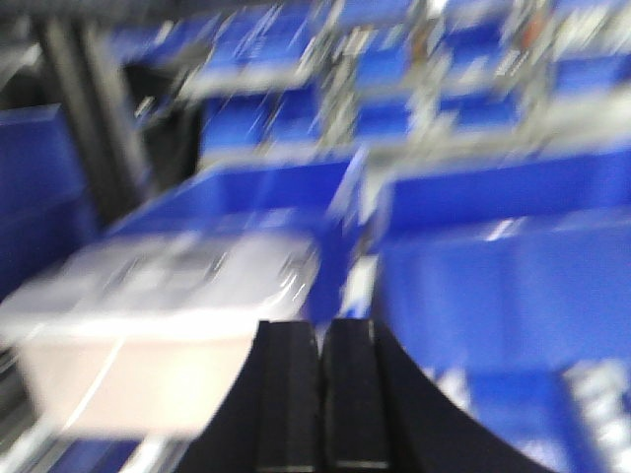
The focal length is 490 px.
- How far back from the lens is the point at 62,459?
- The camera is 53.2 centimeters from the point at 62,459.
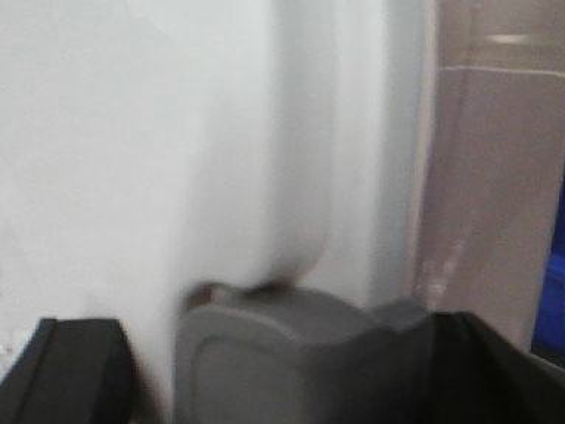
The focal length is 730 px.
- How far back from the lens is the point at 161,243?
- The camera is 10.5 centimeters from the point at 161,243.
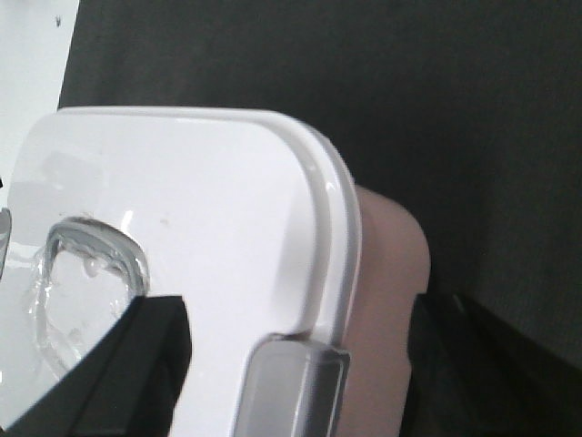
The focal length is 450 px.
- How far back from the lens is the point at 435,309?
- The camera is 10.2 centimeters from the point at 435,309.
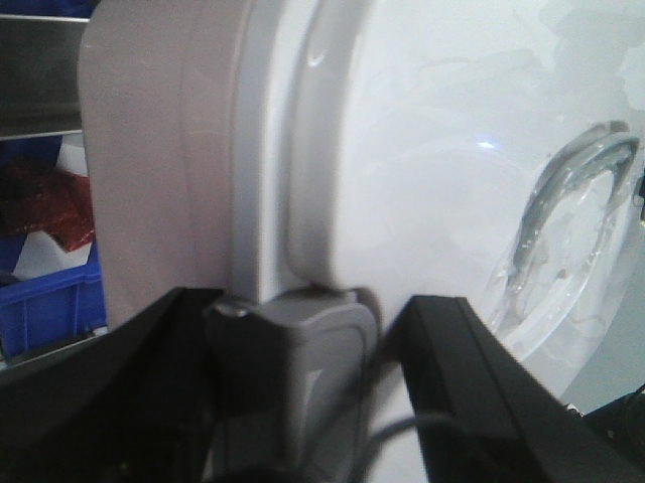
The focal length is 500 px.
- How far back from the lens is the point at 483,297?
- The camera is 15.8 centimeters from the point at 483,297.
